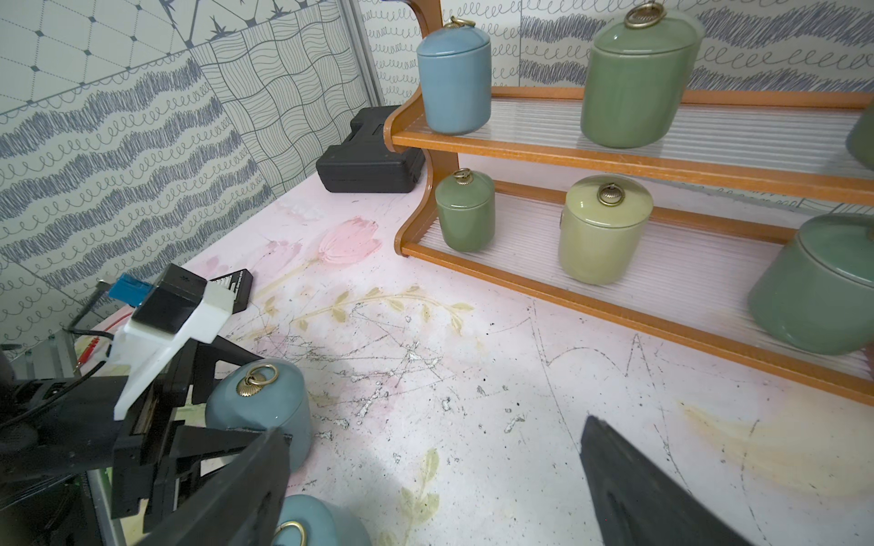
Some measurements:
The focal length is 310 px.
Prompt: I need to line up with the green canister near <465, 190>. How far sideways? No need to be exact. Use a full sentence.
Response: Relative to the jaws, the side-to-side position of the green canister near <465, 190> is 4 centimeters to the right.

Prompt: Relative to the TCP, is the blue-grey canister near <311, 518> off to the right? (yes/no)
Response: No.

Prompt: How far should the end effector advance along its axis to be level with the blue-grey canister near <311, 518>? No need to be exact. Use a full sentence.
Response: Looking down the gripper's axis, the fingertips are behind the blue-grey canister near <311, 518> by 5 centimeters.

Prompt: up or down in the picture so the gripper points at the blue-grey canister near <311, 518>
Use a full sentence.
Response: In image space, the end effector points at the blue-grey canister near <311, 518> after moving down.

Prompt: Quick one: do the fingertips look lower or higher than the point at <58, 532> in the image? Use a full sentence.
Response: In the image, the fingertips appear higher than the point at <58, 532>.

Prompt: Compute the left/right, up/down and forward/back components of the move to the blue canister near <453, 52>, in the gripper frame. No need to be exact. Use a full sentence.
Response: You'd move 2 centimeters to the right, 13 centimeters up and 27 centimeters forward.

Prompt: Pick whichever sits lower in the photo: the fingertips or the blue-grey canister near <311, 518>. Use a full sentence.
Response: The blue-grey canister near <311, 518> is lower in the photo.

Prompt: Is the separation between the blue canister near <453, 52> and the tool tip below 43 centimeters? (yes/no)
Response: Yes.

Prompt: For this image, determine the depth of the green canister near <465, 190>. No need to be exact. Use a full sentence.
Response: The green canister near <465, 190> lies at roughly 37 centimeters from the camera.

